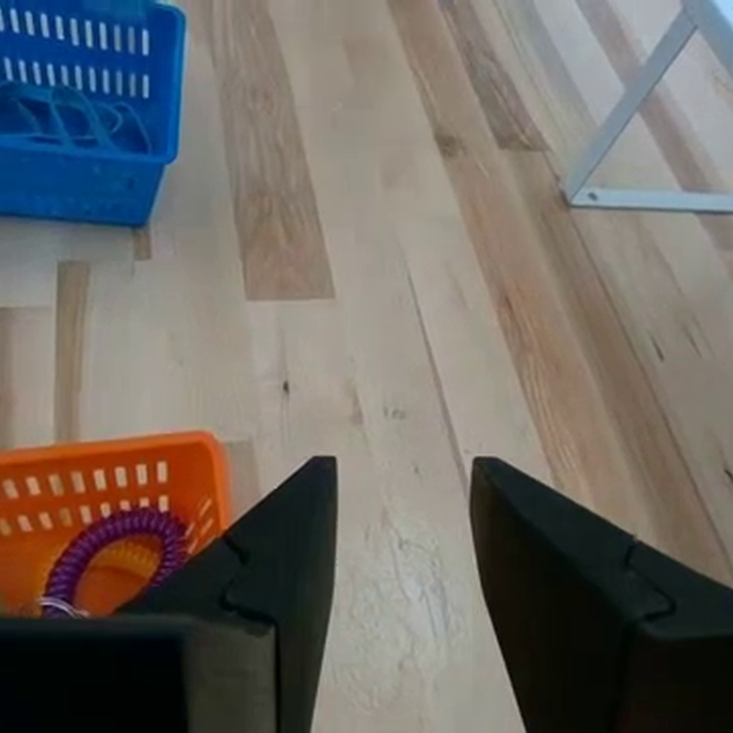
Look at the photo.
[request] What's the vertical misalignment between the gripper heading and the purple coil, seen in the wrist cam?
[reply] Down by 0.081 meters
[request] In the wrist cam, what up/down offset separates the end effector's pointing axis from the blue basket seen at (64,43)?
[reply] Up by 0.094 meters
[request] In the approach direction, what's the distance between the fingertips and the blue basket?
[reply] 0.284 meters
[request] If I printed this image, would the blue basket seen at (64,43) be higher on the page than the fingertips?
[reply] Yes
